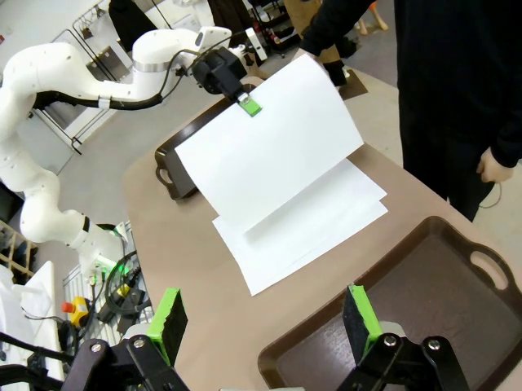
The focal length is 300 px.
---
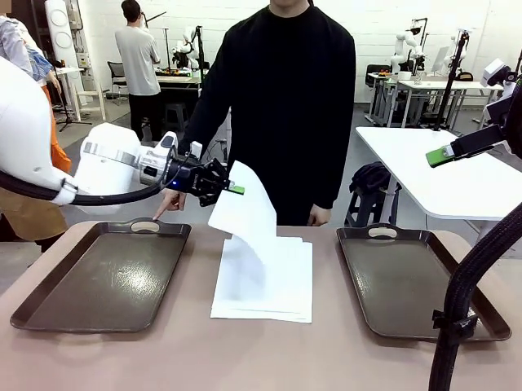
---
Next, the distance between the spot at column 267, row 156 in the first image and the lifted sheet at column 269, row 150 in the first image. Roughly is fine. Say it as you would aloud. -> One centimetre.
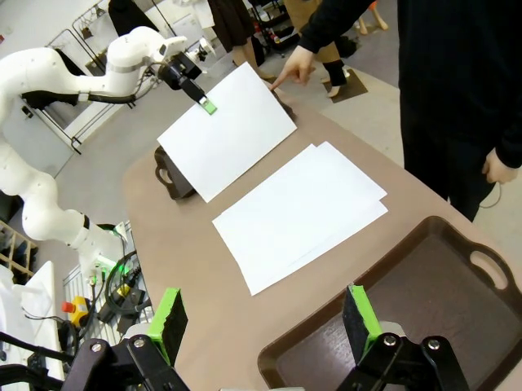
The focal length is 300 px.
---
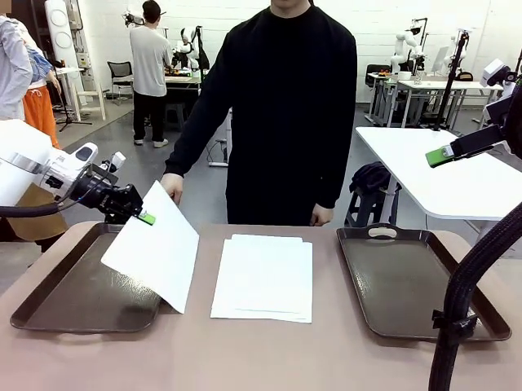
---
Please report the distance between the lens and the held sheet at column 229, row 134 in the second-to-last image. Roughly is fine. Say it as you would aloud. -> Seventy centimetres.
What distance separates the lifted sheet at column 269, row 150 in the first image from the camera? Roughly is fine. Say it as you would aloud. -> Fifty centimetres.
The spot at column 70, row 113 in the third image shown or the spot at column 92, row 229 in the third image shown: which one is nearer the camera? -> The spot at column 92, row 229 in the third image shown.
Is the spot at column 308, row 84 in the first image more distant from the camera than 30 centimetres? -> Yes.
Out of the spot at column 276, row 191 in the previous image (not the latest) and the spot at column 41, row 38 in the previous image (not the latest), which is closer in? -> The spot at column 276, row 191 in the previous image (not the latest).
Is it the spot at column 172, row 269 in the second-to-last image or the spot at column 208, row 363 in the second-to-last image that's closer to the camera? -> The spot at column 208, row 363 in the second-to-last image.
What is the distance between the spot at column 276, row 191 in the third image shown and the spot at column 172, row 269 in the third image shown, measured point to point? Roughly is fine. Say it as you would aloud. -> Twenty-nine centimetres.
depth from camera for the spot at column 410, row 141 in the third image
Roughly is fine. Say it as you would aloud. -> Seventy-eight centimetres.
